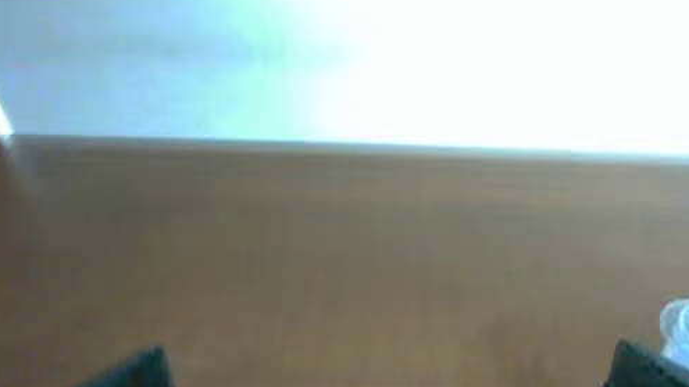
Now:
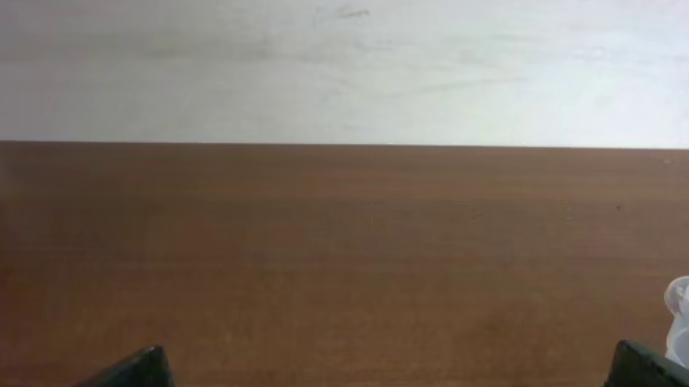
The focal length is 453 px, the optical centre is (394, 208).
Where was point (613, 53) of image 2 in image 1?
[625, 56]
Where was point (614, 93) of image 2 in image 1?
[626, 95]
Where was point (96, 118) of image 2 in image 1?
[115, 115]
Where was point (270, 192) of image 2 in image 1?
[284, 191]
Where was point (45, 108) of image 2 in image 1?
[66, 105]
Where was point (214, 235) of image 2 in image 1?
[231, 235]
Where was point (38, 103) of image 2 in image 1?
[59, 100]
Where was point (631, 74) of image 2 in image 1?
[643, 76]
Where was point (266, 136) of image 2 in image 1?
[279, 134]
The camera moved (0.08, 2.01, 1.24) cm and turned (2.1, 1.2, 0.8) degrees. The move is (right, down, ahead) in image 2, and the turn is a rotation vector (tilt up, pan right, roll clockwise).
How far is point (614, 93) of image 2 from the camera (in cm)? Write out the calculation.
Match in image 1: (626, 95)
Lens distortion: small
With the camera's turn undone = (626, 95) rotated by (-2.1, -1.2, -0.8) degrees = (611, 110)
Disparity in y = 110 - 93 = 17 px
Pixels from centre = 110 - 208 = -98 px
Depth = (focal length * move down - pixels from centre * move ahead) / disparity = (453 * 2.01 - (-98) * 1.24) / 17 = (910.53 - (-121.52)) / 17 = 1032.05 / 17 = 60.7 cm
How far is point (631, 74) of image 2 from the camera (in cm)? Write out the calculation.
Match in image 1: (643, 76)
Lens distortion: small
With the camera's turn undone = (643, 76) rotated by (-2.1, -1.2, -0.8) degrees = (627, 92)
Disparity in y = 92 - 74 = 18 px
Pixels from centre = 92 - 208 = -116 px
Depth = (focal length * move down - pixels from centre * move ahead) / disparity = (453 * 2.01 - (-116) * 1.24) / 18 = (910.53 - (-143.84)) / 18 = 1054.37 / 18 = 58.6 cm
